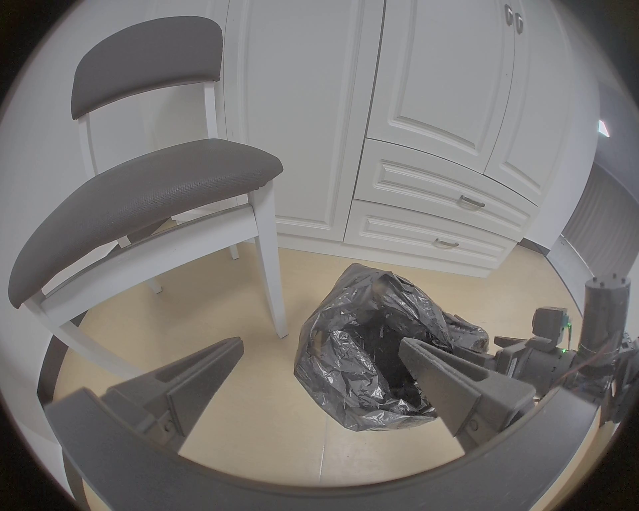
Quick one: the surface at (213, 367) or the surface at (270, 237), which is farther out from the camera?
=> The surface at (270, 237).
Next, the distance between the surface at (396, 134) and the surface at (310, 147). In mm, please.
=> 236 mm.
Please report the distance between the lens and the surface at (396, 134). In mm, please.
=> 372 mm.
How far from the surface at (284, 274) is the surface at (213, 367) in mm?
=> 564 mm.
